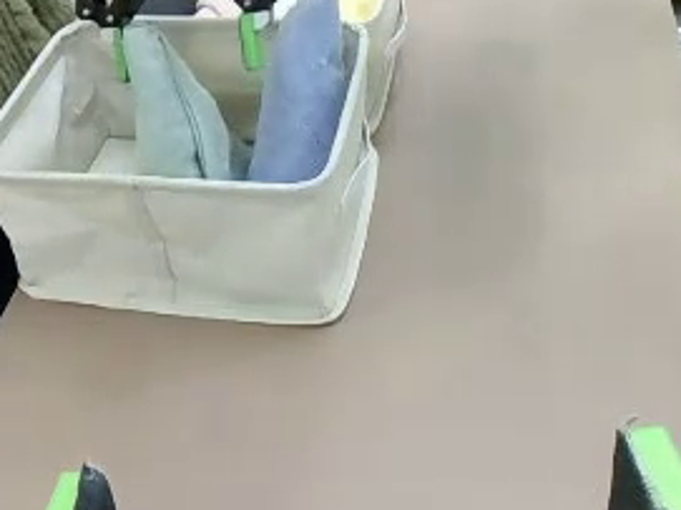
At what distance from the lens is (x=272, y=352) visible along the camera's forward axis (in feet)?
2.268

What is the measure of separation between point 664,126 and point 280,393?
1.801ft

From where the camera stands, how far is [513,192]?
855 mm

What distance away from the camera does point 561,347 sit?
71.4 centimetres

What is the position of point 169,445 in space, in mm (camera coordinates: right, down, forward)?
(-118, 134, 620)

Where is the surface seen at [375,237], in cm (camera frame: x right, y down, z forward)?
(3.1, -1.5, 79.4)

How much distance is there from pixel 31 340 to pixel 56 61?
231mm

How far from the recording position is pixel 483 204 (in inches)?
33.08

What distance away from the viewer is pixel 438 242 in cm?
79.7

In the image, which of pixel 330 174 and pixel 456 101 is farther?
pixel 456 101

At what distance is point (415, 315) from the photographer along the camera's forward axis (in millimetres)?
732

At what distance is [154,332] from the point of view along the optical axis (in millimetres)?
694

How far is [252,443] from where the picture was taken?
629mm

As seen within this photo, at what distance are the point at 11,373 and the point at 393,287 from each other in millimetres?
313

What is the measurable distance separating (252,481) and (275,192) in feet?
0.649

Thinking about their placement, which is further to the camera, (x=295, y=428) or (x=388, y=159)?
(x=388, y=159)

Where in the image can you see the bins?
(197, 247)
